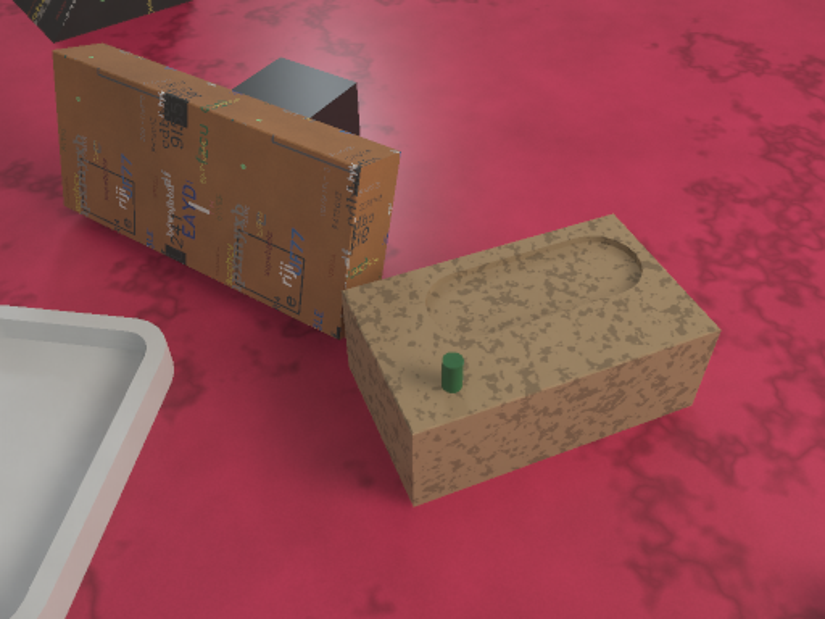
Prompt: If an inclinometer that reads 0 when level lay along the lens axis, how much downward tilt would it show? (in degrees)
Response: 46

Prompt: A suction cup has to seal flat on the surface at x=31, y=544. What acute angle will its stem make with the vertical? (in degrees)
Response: 0

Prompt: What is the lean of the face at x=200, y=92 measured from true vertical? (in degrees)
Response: 73

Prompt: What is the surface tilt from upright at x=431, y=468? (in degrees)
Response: 0

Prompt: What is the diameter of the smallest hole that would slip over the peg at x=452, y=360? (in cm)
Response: 0.7

